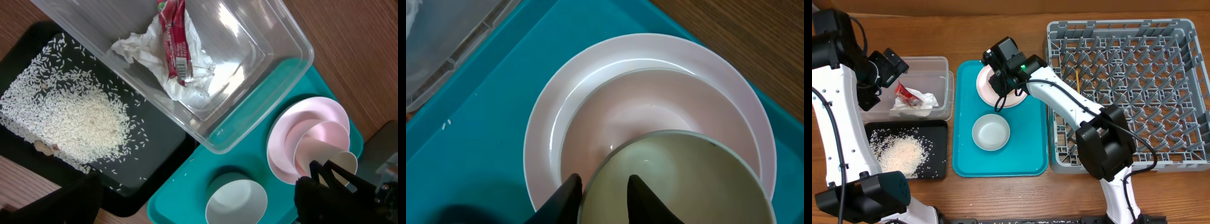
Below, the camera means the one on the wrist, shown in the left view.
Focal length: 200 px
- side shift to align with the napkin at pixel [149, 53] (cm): left by 6.3
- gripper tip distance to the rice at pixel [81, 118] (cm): 28.4
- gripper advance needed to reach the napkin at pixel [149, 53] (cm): 19.1
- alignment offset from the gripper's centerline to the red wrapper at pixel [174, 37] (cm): left by 3.4, then up by 4.3
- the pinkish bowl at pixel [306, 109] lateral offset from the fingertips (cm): right by 20.3
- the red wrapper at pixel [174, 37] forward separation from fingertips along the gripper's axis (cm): 21.8
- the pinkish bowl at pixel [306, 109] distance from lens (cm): 38.3
